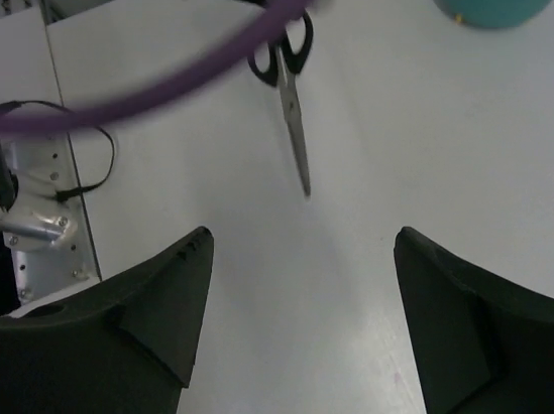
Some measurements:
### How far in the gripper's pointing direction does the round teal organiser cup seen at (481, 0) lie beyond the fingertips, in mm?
Roughly 356 mm.

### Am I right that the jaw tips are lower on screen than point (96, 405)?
No.

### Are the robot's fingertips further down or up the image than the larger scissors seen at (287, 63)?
Down.

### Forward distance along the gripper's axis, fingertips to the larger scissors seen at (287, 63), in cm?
Roughly 18.6 cm.

